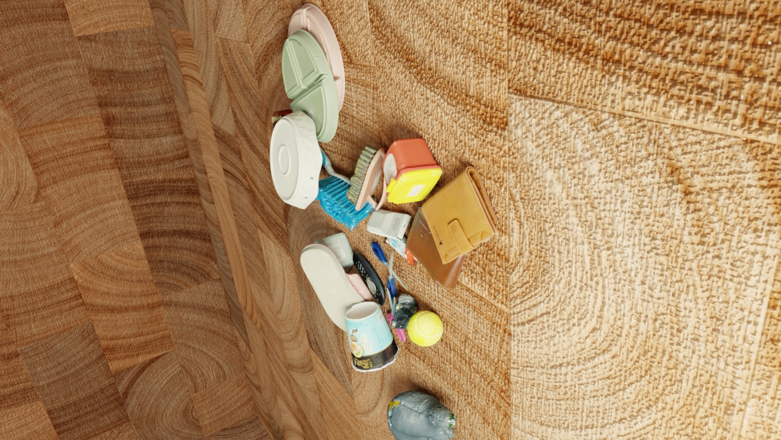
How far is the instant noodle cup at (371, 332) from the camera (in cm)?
120.9
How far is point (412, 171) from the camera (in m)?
0.856
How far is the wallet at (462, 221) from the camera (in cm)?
83.7
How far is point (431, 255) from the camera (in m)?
0.922
